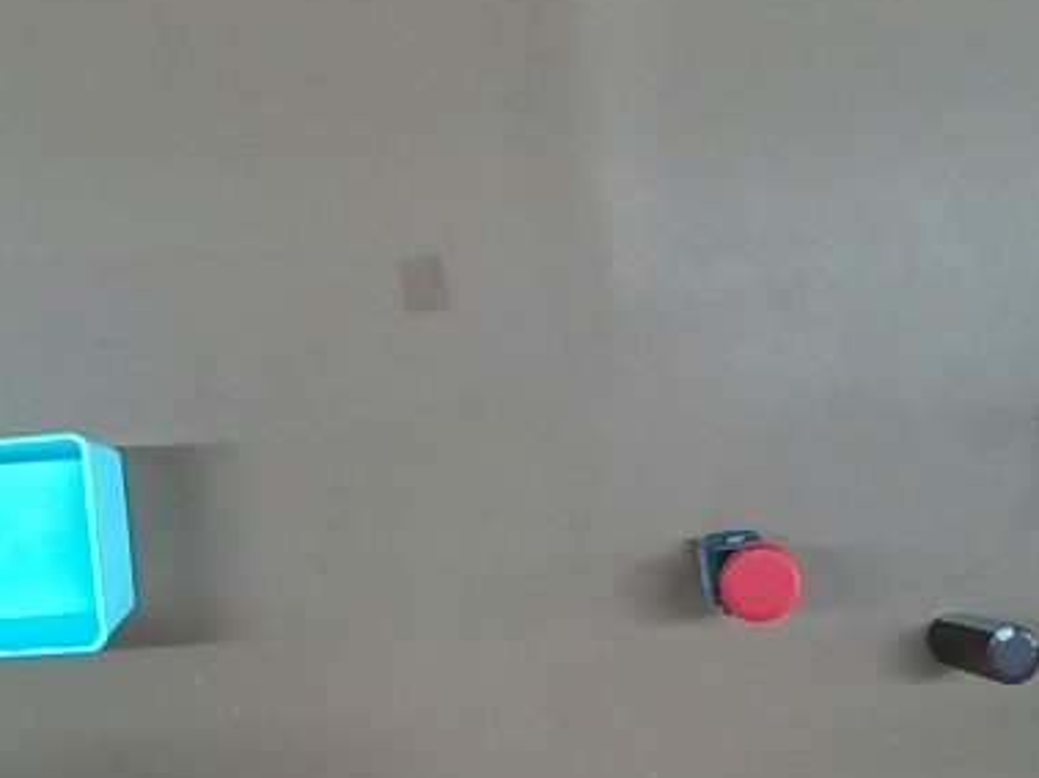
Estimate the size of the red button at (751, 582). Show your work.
True span ≈ 4.0 cm
Opposite edges: (718, 582), (801, 582)
Apparent span = 801 - 718 = 83 px
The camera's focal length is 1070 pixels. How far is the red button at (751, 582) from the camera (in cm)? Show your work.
Depth = focal length · true span / apparent span = 1070 · 4.0 / 83 = 51.6 cm
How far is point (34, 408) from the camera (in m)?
0.586
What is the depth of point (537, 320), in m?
0.575
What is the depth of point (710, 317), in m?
0.573
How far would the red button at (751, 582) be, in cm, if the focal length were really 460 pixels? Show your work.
Depth = focal length · true span / apparent span = 460 · 4.0 / 83 = 22.2 cm
